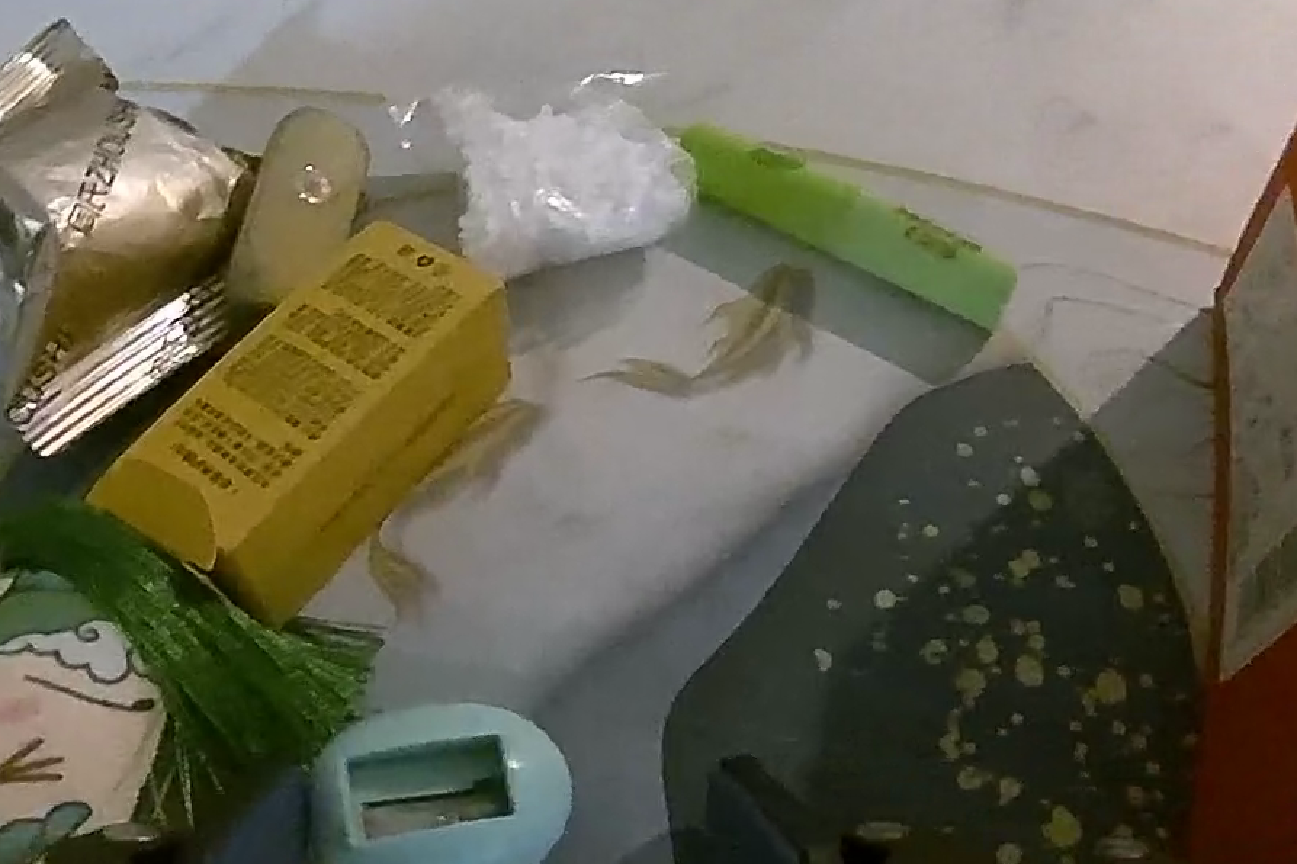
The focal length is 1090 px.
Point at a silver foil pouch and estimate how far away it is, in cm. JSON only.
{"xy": [63, 217], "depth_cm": 18.8}
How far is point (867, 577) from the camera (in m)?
0.18
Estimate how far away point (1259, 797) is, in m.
0.13
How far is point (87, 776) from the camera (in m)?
0.14
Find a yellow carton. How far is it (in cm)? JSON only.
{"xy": [297, 446], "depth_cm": 16.9}
